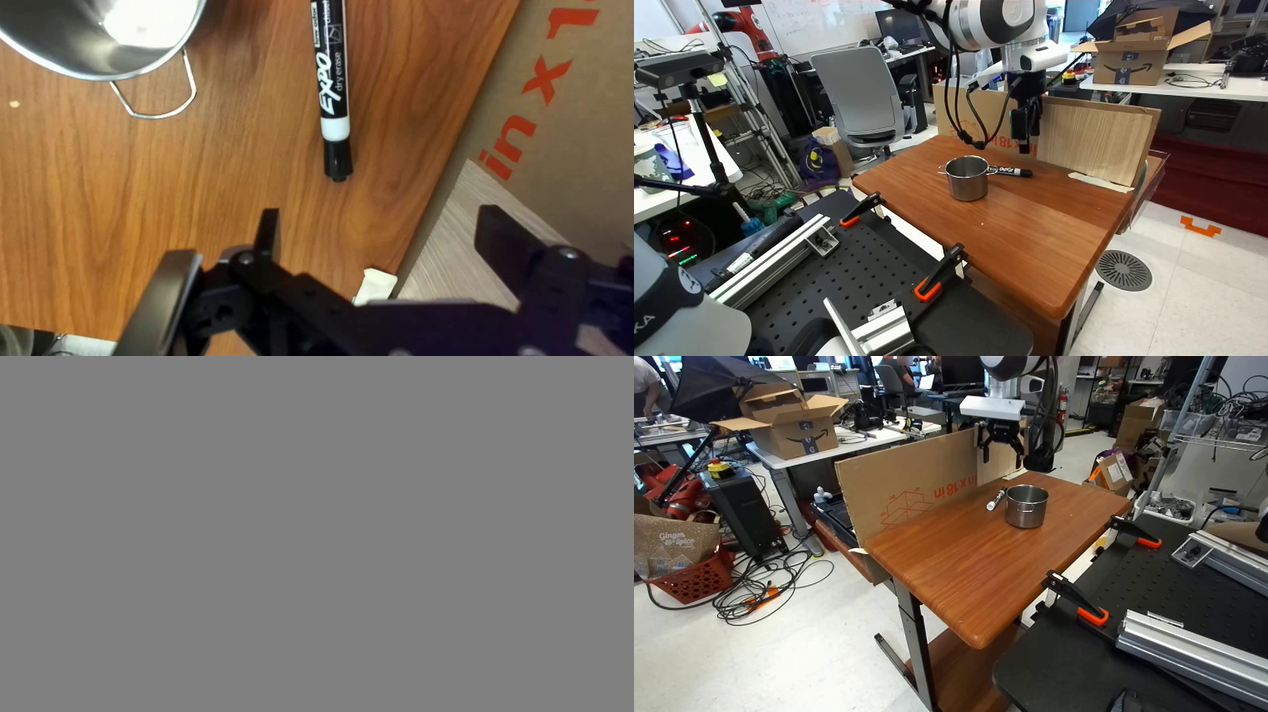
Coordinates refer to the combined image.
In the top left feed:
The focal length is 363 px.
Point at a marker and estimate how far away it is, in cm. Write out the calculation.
Pixel: (333, 89)
Edges: (319, 91), (348, 90)
Size in the image = sqrt((348 - 319)**2 + (91 - 90)**2) = 29 px
Real size ~ 1.6 cm
Depth = focal length * real size / size in the image = 363 * 1.6 / 29 = 20.0 cm
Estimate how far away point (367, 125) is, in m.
0.217
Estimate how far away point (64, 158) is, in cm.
22.5
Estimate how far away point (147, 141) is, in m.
0.221
